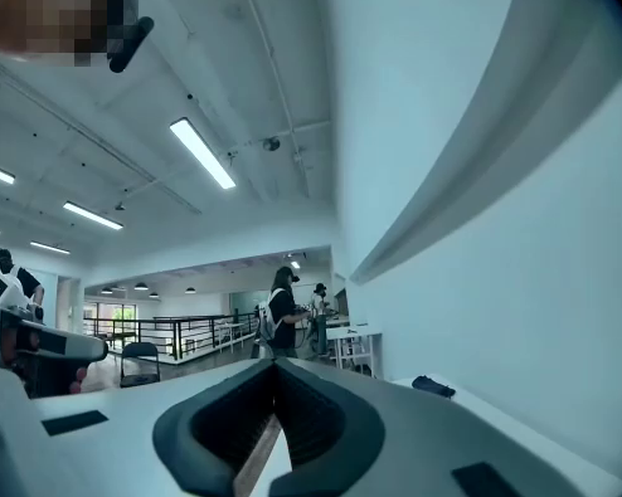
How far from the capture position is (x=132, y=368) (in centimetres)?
232.0

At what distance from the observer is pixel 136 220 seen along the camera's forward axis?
354.0cm

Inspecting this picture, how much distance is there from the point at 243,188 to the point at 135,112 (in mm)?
2164

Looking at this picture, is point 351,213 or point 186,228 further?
point 186,228

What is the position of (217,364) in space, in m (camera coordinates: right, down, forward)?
(-1.857, 2.372, 3.158)

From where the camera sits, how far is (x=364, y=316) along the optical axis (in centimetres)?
280.0

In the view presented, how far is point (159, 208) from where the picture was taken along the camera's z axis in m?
3.375

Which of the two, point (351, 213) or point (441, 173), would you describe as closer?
point (441, 173)

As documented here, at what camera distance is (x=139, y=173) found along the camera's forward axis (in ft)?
7.358

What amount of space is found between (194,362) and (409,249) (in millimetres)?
4387

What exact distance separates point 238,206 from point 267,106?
2.205m

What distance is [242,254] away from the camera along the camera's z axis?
3.414 metres

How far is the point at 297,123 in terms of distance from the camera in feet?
6.791

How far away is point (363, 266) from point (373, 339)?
102.0cm

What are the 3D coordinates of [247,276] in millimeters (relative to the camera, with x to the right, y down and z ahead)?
(-1493, 649, 4283)

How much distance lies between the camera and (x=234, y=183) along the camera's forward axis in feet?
7.945

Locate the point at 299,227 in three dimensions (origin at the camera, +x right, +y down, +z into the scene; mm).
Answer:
(-212, -391, 3465)

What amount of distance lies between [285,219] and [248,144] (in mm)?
1648

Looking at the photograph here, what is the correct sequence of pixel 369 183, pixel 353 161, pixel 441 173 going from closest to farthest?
pixel 441 173
pixel 369 183
pixel 353 161

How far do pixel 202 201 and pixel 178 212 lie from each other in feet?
2.671

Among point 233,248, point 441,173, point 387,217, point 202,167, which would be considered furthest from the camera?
point 233,248

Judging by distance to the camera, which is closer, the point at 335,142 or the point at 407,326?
the point at 407,326

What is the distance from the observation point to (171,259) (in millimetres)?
3516
